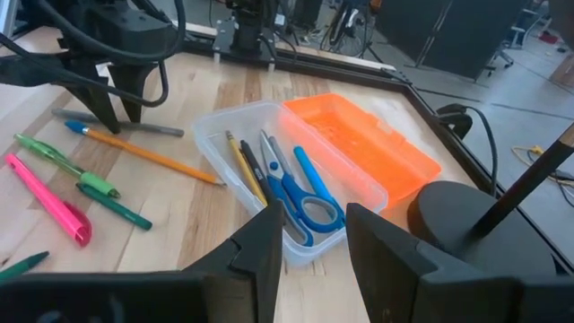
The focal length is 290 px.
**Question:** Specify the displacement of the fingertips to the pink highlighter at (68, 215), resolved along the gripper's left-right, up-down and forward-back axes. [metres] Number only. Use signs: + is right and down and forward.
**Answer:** (-0.194, 0.070, 0.115)

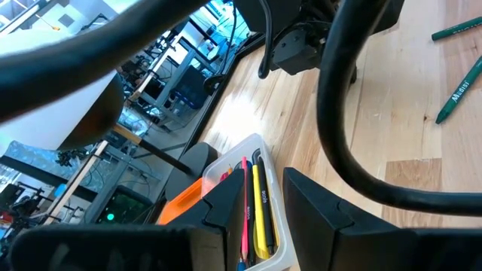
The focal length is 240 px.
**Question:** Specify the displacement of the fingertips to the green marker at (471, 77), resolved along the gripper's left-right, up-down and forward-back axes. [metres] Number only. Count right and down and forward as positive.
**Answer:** (0.215, -0.030, 0.149)

